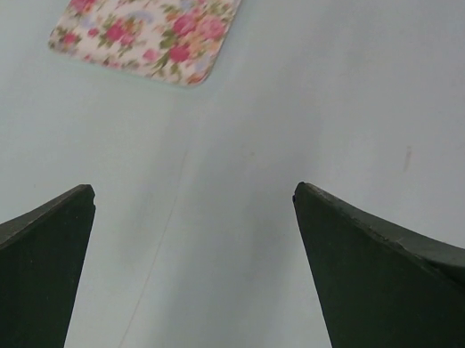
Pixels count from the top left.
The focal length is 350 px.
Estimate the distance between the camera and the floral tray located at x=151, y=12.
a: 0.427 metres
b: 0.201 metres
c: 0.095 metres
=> a
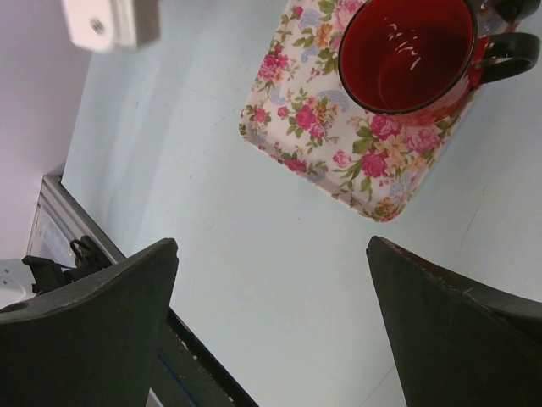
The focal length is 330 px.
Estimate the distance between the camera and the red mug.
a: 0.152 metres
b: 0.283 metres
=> b
